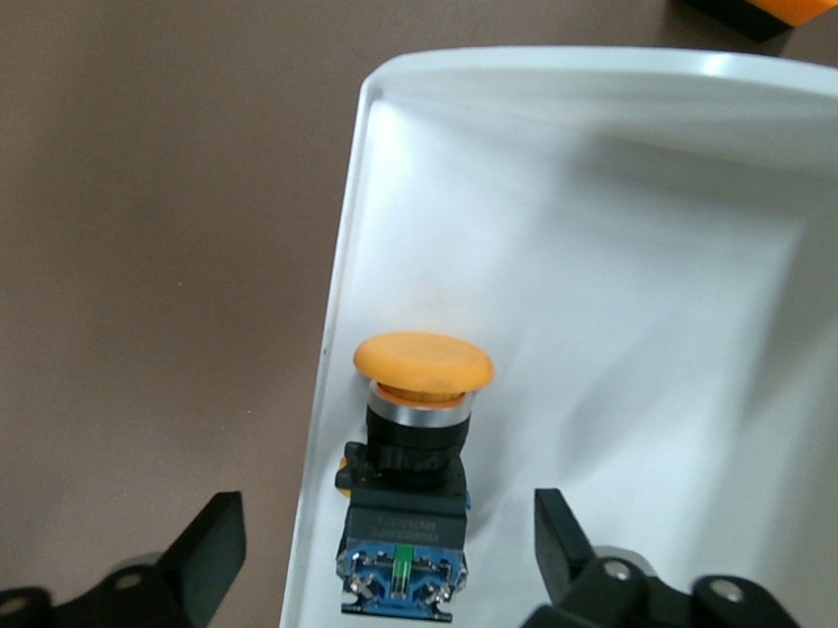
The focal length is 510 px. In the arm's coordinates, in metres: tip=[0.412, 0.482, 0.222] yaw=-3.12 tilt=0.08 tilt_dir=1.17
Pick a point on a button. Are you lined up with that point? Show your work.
Button: pixel (407, 458)
Spot straight below the gripper: (388, 500)
Error right in the picture ≈ 0.008 m
Error up in the picture ≈ 0.025 m
Picture right, in the arm's axes = (cos(yaw), sin(yaw)) = (cos(-3.12), sin(-3.12)) = (-1.000, -0.022)
Picture up, in the arm's axes = (-sin(yaw), cos(yaw)) = (0.022, -1.000)
Move = error right * picture right + error up * picture up = 0.008 * (-1.000, -0.022) + 0.025 * (0.022, -1.000) = (-0.007, -0.025) m
Goal = tip + move = (0.412, 0.482) + (-0.007, -0.025) = (0.405, 0.457) m
Length of the move = sqrt((-0.007)^2 + (-0.025)^2) = 0.026 m
Lined up (within 0.02 m)? 0.026 >= 0.02, so no
